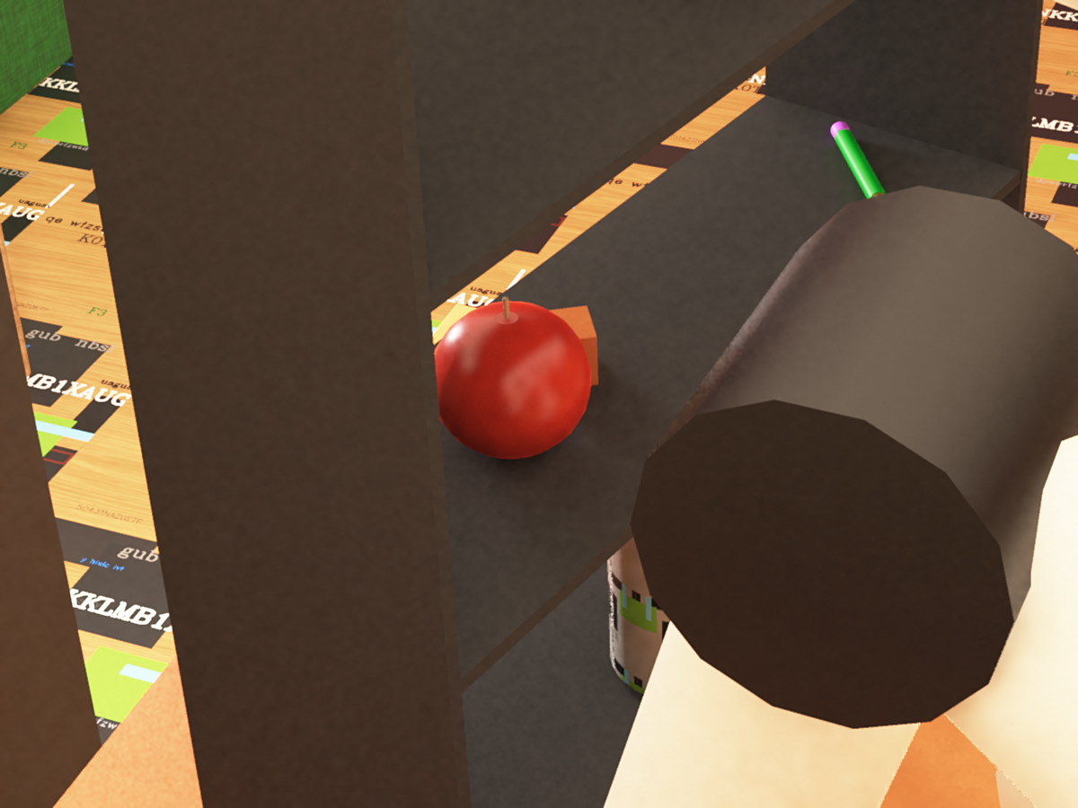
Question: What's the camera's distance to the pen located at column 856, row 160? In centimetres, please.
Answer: 122.9

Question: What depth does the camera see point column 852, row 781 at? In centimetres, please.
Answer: 62.2

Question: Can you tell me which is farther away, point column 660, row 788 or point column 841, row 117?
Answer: point column 841, row 117

